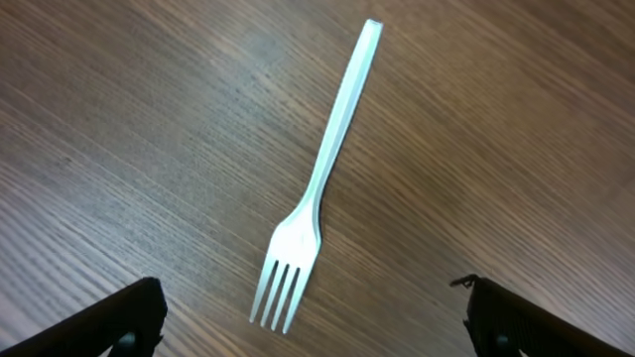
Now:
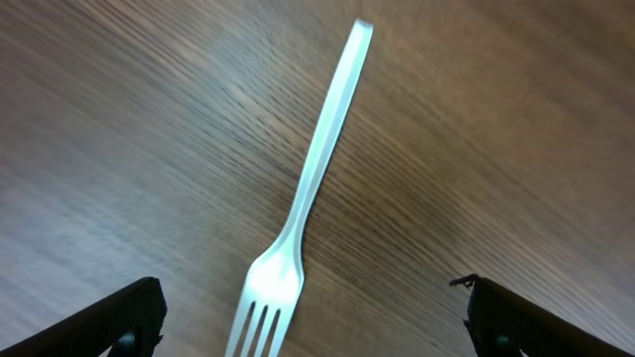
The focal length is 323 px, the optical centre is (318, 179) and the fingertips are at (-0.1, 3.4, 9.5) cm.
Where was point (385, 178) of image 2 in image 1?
[392, 154]
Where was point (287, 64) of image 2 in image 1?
[307, 56]
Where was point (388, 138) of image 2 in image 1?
[394, 119]
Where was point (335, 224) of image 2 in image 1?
[348, 195]
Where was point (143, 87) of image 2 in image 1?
[184, 76]
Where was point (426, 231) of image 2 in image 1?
[427, 202]
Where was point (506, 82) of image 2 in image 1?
[498, 71]
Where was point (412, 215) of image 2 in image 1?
[415, 188]
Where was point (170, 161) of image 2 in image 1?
[206, 138]
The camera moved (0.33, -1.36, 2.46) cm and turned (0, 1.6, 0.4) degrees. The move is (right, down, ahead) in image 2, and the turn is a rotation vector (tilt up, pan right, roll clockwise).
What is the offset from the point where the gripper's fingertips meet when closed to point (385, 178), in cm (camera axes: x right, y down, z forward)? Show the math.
Same point in image 1: (392, 154)
Lens distortion: small
Without the rotation = (392, 154) rotated by (0, -1.6, -0.4) degrees = (382, 154)
Parallax in y = 154 − 178 = -24 px
Pixels from centre = 154 − 179 = -25 px
Depth = (focal length × move down − pixels from centre × move ahead) / parallax = (323 × (-1.36) − (-25) × 2.46) / (-24) = (-439.28 − (-61.5)) / (-24) = -377.78 / (-24) = 15.7 cm
Right of the camera = (x − centre x) × depth / focal length = (385 − 318) × 15.7 / 323 = 3.3 cm
Down from the camera = (y − centre y) × depth / focal length = (178 − 179) × 15.7 / 323 = 0.0 cm
Offset = (right, down, depth) − fingertips = (3.3, 0.0, 15.7) − (-0.1, 3.4, 9.5) = (3.4, -3.4, 6.2) cm
Is that point where the fingertips would close? no
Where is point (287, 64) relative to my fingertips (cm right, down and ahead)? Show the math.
Same point in image 1: (307, 56)
Lens distortion: small
Without the rotation = (307, 56) rotated by (0, -1.6, -0.4) degrees = (297, 56)
Parallax in x = 297 − 287 = 10 px
Pixels from centre = 297 − 318 = -21 px
Depth = (focal length × move right − pixels from centre × move ahead) / parallax = (323 × 0.33 − (-21) × 2.46) / 10 = (106.59 − (-51.66)) / 10 = 158.25 / 10 = 15.8 cm
Right of the camera = (x − centre x) × depth / focal length = (287 − 318) × 15.8 / 323 = -1.5 cm
Down from the camera = (y − centre y) × depth / focal length = (64 − 179) × 15.8 / 323 = -5.6 cm
Offset = (right, down, depth) − fingertips = (-1.5, -5.6, 15.8) − (-0.1, 3.4, 9.5) = (-1.4, -9.0, 6.3) cm
Is that point where the fingertips would close? no
